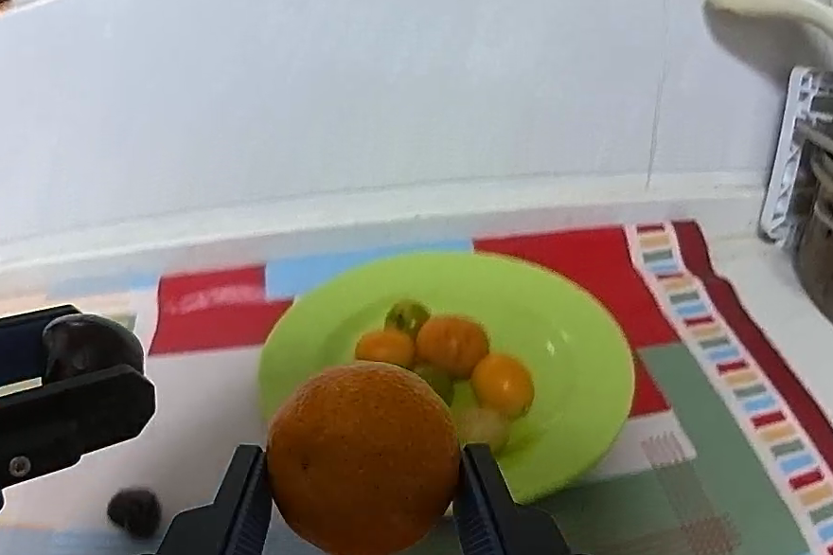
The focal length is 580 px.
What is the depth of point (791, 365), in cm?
31.8
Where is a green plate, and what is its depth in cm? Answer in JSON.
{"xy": [540, 315], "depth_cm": 36.7}
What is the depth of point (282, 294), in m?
0.42
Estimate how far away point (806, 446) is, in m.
0.26
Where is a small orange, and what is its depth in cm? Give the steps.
Position in the image: (365, 439)
Edge pixels: (268, 479), (457, 441)
Size in the image = √((457 - 268)² + (479 - 441)²) = 193 px
Physical size ≈ 3.6 cm
Depth = focal length × physical size / size in the image = 580 × 3.6 / 193 = 10.8 cm
